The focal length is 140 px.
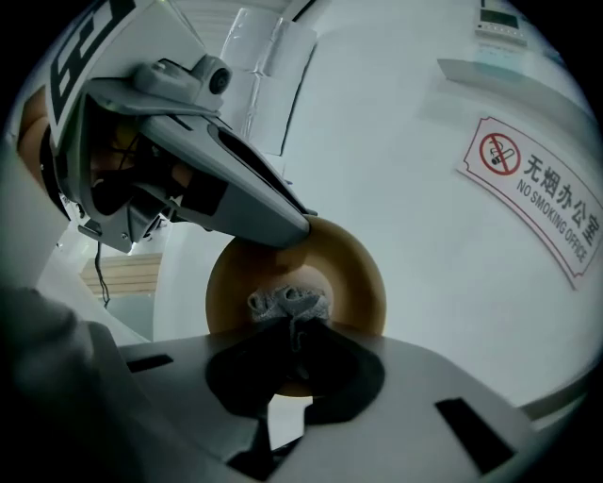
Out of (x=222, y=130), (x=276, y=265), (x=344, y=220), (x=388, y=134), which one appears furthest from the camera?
(x=344, y=220)

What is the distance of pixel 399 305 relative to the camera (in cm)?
23.1

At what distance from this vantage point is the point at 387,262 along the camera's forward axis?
0.839ft

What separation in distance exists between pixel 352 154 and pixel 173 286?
0.679m

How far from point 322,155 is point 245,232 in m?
0.437

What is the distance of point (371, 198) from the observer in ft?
0.918

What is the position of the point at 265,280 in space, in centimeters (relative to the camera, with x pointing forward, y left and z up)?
(11.3, 3.1, -3.2)

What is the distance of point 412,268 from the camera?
0.213m

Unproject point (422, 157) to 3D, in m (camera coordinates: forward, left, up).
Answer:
(0.179, -0.208, 0.148)

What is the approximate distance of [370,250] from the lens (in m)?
0.289

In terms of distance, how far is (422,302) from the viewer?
19.2 centimetres

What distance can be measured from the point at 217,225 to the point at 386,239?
28.5cm

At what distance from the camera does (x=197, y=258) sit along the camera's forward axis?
1.235 feet

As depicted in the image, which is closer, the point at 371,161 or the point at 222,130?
the point at 222,130

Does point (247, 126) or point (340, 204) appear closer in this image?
point (340, 204)

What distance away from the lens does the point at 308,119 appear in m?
0.443

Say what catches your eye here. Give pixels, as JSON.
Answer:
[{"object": "bowl", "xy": [364, 282]}, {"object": "cloth", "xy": [287, 304]}]
